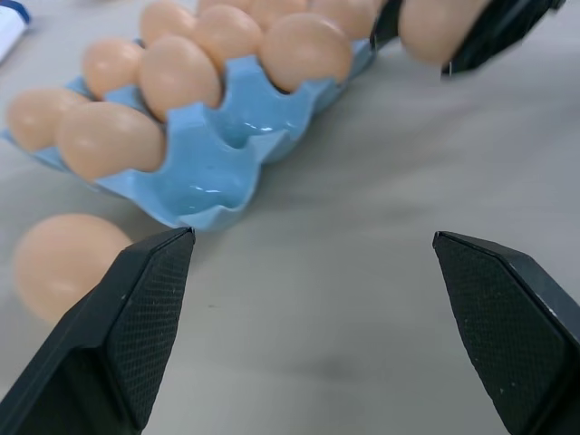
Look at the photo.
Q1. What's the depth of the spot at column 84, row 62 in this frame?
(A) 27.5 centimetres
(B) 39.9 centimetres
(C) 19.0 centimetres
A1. (C) 19.0 centimetres

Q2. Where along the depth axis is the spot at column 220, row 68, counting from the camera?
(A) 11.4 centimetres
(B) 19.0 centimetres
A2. (B) 19.0 centimetres

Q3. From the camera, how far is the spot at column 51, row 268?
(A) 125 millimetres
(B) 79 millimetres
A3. (A) 125 millimetres

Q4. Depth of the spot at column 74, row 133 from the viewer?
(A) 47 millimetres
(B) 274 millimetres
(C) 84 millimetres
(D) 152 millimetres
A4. (D) 152 millimetres

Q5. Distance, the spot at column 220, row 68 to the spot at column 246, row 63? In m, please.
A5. 0.015 metres

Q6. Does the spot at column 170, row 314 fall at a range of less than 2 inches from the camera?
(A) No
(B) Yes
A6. (A) No

